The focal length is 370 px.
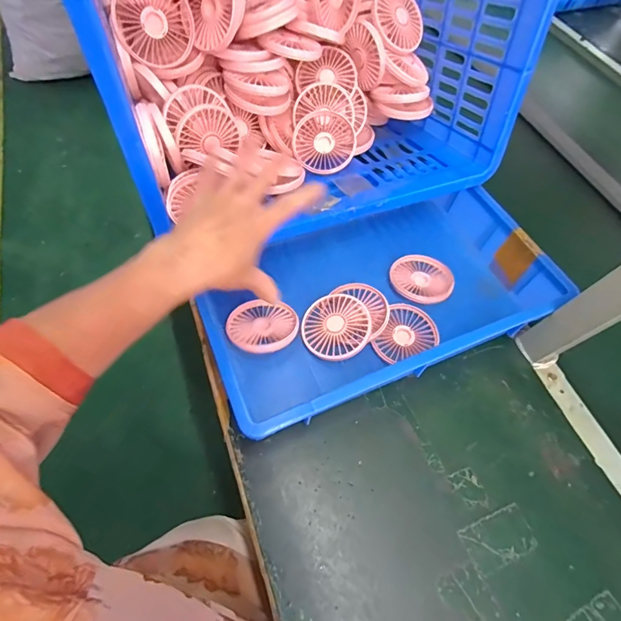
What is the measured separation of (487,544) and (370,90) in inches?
23.97

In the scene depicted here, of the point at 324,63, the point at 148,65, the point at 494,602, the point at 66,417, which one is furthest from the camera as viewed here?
the point at 324,63

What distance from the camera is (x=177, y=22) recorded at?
44.9 cm

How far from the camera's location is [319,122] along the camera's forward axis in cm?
52.2

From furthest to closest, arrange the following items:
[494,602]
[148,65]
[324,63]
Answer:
[324,63], [148,65], [494,602]

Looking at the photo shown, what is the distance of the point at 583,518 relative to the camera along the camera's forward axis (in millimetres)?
405

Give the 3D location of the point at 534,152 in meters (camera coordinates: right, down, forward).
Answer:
(0.496, -0.350, 0.819)

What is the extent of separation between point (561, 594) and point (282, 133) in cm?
63.7

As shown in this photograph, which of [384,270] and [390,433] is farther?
[384,270]

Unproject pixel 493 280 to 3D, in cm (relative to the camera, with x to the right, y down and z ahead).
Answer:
(26.9, -4.4, 54.4)

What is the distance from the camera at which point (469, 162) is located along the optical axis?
0.53 meters

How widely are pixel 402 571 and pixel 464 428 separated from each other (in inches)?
6.68

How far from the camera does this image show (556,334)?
44.1 centimetres

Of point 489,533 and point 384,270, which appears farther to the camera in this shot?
point 384,270

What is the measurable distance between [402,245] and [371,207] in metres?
0.10

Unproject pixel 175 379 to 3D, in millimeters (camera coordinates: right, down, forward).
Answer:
(-396, 201, 1085)

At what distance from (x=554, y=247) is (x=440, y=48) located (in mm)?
474

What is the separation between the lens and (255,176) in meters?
0.35

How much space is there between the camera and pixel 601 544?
1.298 feet

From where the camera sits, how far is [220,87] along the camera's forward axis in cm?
50.2

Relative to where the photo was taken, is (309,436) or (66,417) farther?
(309,436)

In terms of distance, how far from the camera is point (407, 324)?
0.49 metres

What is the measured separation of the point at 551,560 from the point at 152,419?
38.44 inches
